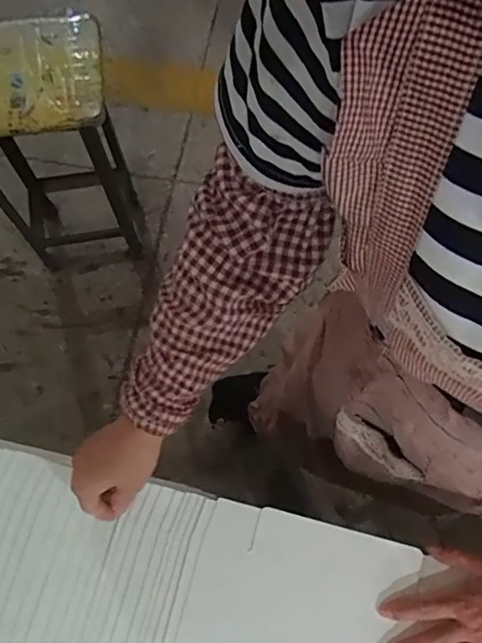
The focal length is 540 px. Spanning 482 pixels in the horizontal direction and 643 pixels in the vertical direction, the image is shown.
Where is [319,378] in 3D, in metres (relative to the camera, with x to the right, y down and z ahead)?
(0.093, 0.068, 0.636)

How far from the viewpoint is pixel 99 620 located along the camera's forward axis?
0.55 m

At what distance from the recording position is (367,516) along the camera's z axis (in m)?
1.21

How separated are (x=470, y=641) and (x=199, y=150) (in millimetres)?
1419

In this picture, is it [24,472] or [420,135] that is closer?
[420,135]

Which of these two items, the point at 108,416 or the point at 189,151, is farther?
the point at 189,151

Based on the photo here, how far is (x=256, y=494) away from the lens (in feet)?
4.33

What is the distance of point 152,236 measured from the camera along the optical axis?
1582mm

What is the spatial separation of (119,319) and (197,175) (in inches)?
19.42

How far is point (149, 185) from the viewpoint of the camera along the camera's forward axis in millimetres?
1584

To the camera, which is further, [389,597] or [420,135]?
[389,597]

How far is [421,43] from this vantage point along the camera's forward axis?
0.690ft

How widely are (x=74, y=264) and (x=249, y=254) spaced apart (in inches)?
47.99

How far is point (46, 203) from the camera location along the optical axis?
149.8cm

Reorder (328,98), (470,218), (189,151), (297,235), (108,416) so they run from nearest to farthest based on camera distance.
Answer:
1. (470,218)
2. (328,98)
3. (297,235)
4. (108,416)
5. (189,151)

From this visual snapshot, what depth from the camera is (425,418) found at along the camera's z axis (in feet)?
1.44

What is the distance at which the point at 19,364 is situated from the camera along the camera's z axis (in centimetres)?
139.9

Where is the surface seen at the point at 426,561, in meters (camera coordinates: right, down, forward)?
(0.194, 0.251, 0.547)

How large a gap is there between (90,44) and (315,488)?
1053 mm

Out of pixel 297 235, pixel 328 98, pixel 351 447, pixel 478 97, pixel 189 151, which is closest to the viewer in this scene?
pixel 478 97

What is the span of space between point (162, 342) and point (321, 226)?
0.16m

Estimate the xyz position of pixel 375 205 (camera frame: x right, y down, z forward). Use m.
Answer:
(0.063, -0.054, 0.261)

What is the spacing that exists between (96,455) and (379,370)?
0.881 feet
